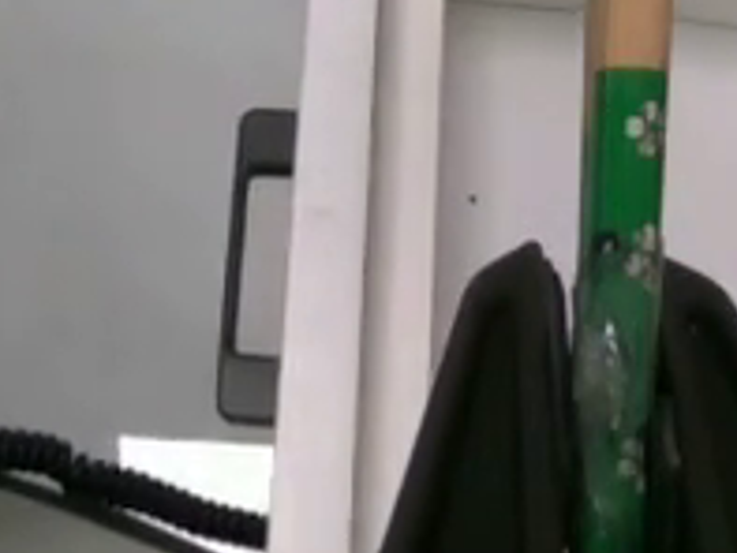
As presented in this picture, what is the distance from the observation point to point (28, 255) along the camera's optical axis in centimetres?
82.6

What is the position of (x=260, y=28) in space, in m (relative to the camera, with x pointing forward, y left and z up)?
(0.869, 0.074, 0.172)

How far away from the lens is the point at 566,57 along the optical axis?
48.4 cm

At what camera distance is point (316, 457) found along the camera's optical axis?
0.26 meters

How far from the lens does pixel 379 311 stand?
30.7 cm

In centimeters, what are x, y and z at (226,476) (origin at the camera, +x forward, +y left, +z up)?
(77.0, 8.8, -12.6)

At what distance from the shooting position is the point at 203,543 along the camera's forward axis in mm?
568

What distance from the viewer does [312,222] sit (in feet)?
0.91

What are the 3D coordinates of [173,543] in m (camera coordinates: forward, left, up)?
(0.558, 0.087, -0.122)

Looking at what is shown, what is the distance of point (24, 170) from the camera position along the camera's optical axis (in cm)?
84.5

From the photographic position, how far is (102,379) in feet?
2.62

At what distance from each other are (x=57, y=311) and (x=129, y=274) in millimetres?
51

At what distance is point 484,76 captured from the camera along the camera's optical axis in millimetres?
485
